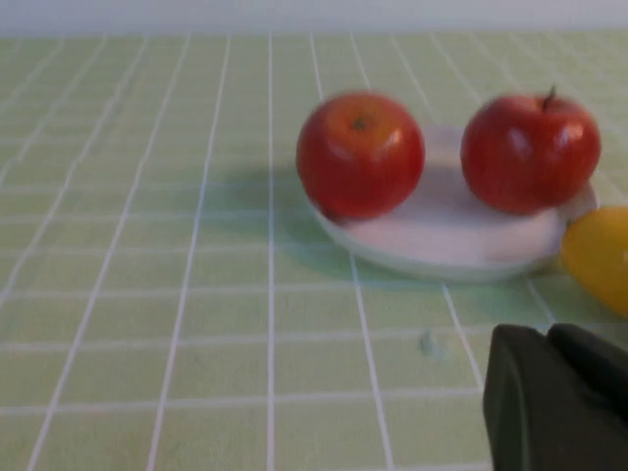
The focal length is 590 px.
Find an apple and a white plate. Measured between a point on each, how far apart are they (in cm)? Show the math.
Apple: pixel (531, 147), depth ≈ 33.8 cm
White plate: pixel (444, 235), depth ≈ 36.6 cm
Offset in the image plane ≈ 6.6 cm
Depth offset = 36.6 − 33.8 = 2.8 cm
Distance = √(offset in the image plane² + depth offset²) = √(6.6² + 2.8²) = 7.2 cm
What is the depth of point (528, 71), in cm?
61.4
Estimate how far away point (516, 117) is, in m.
0.346
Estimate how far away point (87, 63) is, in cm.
63.1
